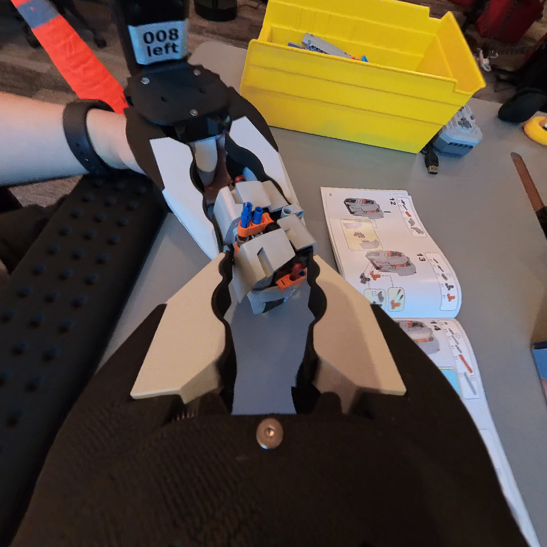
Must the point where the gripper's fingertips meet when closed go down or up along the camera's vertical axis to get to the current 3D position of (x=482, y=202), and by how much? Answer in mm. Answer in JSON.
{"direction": "up", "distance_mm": 90}

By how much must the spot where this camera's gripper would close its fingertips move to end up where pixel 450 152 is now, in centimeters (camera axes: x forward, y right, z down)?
(20.8, 28.0, -17.8)

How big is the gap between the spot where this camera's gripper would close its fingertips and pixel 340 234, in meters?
0.152

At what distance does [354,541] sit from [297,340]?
189 millimetres

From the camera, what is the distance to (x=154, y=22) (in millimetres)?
143

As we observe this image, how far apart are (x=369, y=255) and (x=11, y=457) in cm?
33.3

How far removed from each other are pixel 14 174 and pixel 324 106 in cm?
37.2

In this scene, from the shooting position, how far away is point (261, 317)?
23.0 centimetres

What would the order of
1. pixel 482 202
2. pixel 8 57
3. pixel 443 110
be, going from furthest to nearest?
pixel 8 57
pixel 482 202
pixel 443 110

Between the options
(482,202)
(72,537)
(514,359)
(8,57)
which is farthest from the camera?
(8,57)

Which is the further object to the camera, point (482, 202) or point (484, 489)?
point (482, 202)

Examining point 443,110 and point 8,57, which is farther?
point 8,57

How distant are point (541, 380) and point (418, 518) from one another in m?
0.314

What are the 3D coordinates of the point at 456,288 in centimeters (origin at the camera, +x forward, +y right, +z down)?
(24.2, 19.3, 1.6)

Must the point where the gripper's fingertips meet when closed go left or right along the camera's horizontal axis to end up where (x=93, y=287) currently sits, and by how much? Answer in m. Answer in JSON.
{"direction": "left", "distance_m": 0.160}

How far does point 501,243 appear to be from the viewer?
30.4cm

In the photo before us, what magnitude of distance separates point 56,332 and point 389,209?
1.242 feet

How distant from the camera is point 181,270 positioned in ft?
0.797

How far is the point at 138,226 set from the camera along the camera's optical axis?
0.783ft

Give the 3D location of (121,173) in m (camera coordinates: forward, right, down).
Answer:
(0.264, -0.175, -0.116)

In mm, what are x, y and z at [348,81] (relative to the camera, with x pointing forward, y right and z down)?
(283, 93, -237)

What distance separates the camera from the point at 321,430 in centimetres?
5.1

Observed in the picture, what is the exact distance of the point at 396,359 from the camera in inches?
2.78

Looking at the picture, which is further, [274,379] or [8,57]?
[8,57]

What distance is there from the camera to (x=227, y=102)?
0.595 feet

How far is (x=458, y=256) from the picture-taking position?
0.288 metres

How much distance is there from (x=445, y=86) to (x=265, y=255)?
0.331m
